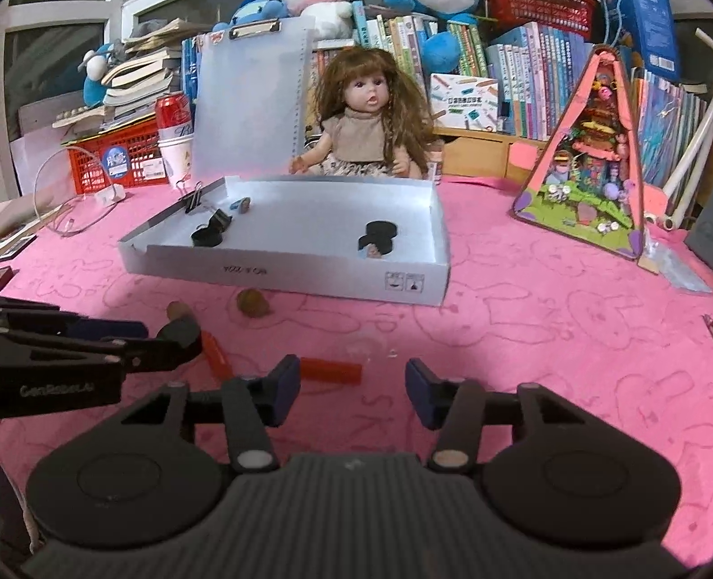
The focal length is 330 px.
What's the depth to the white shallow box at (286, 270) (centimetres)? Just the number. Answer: 24.3
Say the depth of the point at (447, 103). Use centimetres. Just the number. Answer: 48.8
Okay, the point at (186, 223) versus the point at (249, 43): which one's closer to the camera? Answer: point at (186, 223)
